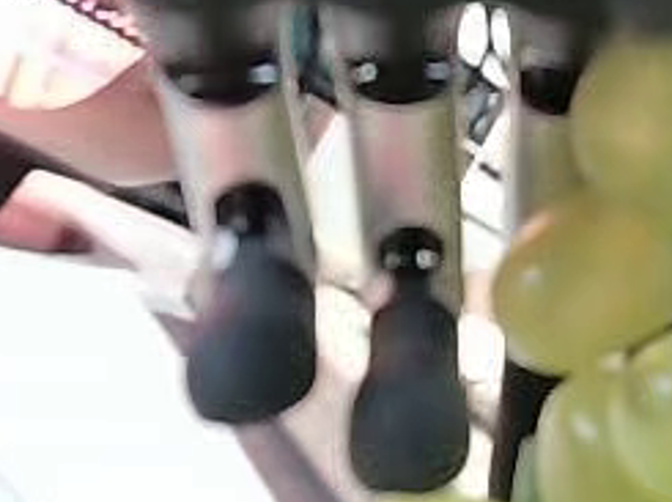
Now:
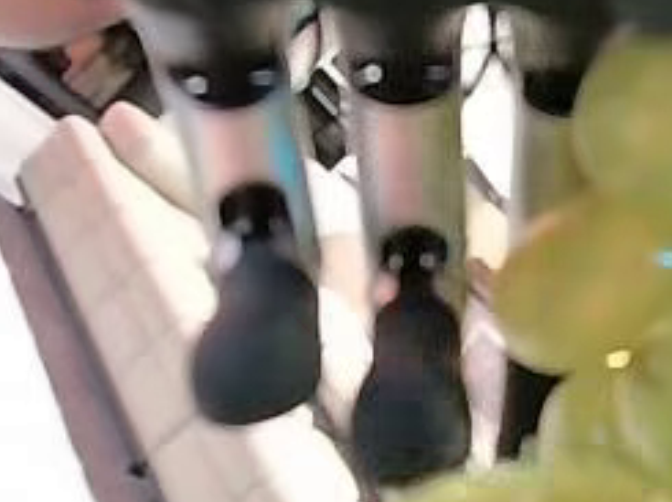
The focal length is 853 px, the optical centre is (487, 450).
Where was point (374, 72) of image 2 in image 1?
on the gripper
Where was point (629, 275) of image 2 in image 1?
moved
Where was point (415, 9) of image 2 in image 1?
on the gripper
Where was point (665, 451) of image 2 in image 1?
moved
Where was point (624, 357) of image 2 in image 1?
moved
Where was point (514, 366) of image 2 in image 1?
on the gripper
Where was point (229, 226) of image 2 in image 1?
on the gripper
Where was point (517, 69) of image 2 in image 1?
on the gripper
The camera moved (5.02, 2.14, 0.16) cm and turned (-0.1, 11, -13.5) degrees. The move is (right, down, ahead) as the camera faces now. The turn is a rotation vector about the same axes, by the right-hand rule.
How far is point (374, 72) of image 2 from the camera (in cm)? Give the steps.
Same point in image 1: it moves with the camera, so can't triangulate
Estimated depth ≈ 9.6 cm
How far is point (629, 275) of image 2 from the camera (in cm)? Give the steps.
Same point in image 1: it moved, so can't triangulate
Estimated depth ≈ 8.0 cm
